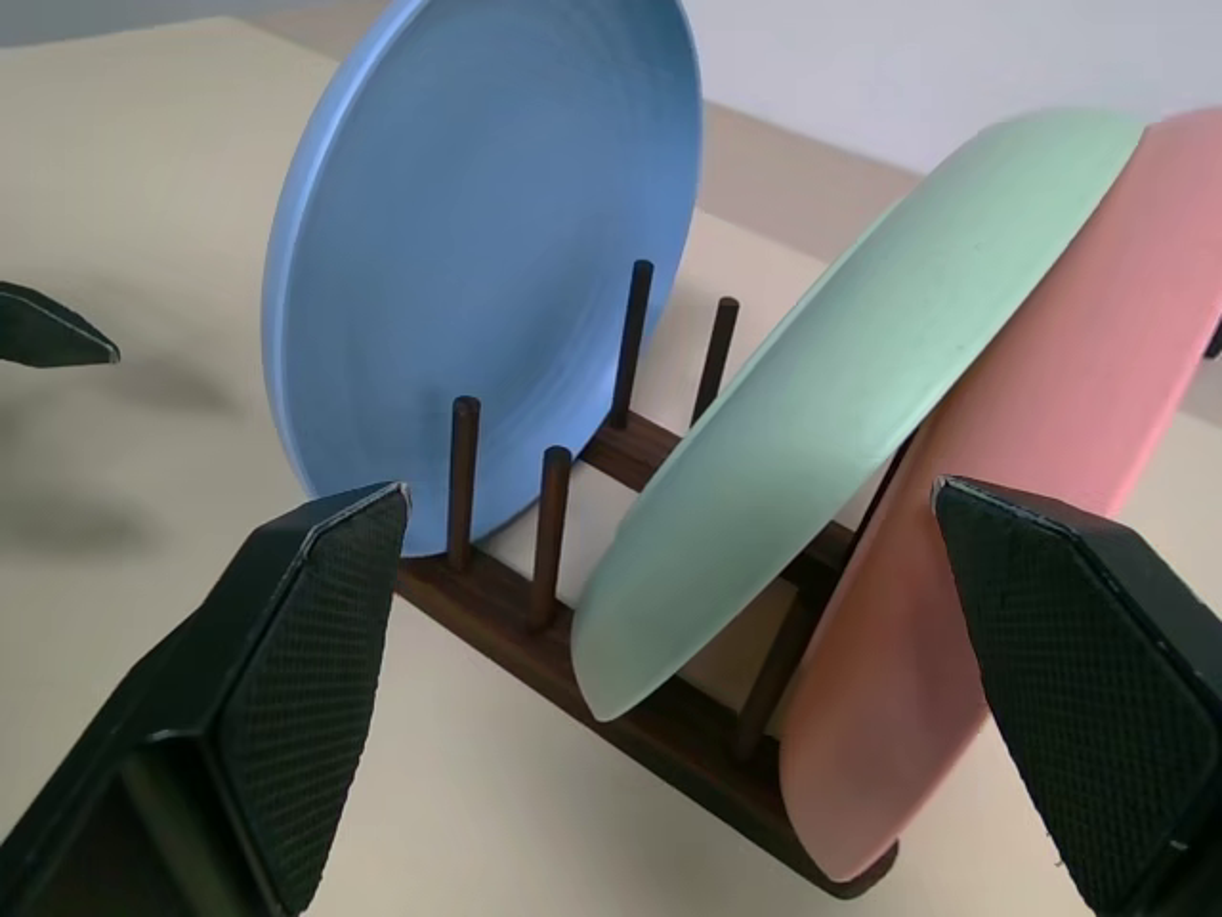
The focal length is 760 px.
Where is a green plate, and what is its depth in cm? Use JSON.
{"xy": [892, 323], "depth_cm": 12.2}
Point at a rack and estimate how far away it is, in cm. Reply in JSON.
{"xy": [715, 753], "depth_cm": 23.1}
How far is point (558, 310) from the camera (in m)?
0.295
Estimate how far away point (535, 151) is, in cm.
24.1
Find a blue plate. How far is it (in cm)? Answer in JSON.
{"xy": [499, 151], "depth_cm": 22.7}
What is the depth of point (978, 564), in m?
0.090
